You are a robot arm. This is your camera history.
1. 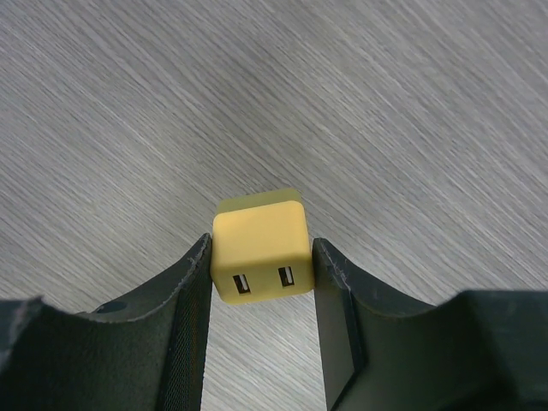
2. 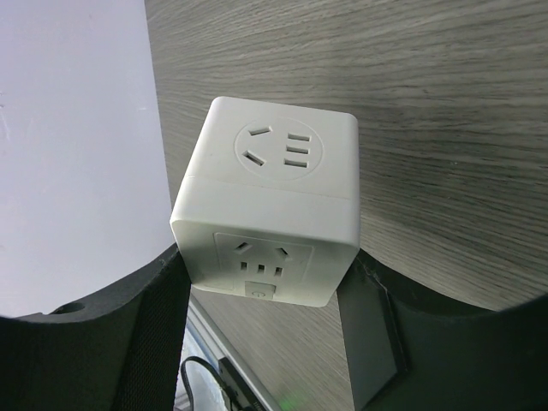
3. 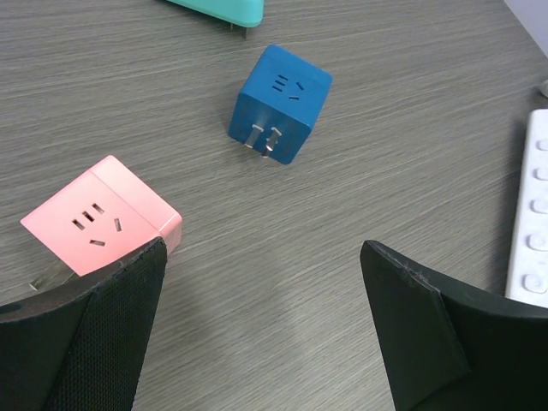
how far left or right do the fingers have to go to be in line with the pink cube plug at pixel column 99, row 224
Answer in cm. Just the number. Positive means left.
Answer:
9.1
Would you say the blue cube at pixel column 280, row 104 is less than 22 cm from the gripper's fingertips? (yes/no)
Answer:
yes
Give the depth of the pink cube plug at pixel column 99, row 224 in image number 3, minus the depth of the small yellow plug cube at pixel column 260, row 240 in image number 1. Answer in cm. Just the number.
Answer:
4.7
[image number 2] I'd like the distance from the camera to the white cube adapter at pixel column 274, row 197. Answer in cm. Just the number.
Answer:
10.3
